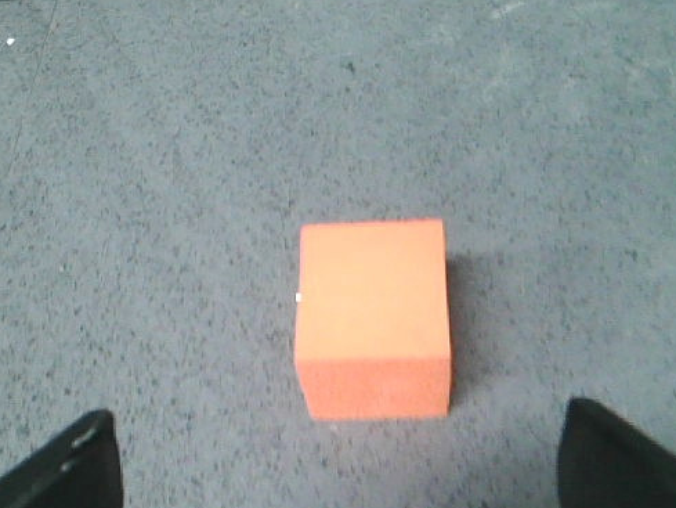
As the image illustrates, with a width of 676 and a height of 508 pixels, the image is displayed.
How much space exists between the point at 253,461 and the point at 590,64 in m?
0.299

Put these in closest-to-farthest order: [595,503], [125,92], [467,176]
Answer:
[595,503] → [467,176] → [125,92]

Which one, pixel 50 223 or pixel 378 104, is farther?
pixel 378 104

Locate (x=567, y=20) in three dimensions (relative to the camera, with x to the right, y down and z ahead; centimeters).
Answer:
(14.4, -14.7, 43.4)

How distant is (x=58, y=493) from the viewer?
0.089m

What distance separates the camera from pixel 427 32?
44.0cm

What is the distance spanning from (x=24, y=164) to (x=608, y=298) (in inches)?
13.04

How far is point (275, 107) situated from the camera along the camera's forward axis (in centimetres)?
41.4

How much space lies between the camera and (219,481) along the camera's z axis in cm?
28.8

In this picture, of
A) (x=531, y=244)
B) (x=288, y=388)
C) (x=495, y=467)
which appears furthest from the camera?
(x=531, y=244)

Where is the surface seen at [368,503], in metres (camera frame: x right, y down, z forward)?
(0.012, 0.102, 0.278)

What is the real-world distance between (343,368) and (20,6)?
39.5cm

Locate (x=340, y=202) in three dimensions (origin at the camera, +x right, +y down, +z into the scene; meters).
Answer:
(0.001, -0.028, 0.369)

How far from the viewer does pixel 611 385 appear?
0.297 m

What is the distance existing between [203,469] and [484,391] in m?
0.127

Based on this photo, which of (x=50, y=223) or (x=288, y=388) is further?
(x=50, y=223)

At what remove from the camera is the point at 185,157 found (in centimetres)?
39.7

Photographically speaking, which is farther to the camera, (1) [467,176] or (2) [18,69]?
(2) [18,69]

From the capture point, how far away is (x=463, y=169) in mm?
373

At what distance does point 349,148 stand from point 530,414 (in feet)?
0.586

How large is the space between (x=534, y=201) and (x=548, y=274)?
0.045 metres

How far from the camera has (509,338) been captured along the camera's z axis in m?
0.314

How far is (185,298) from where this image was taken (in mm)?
342
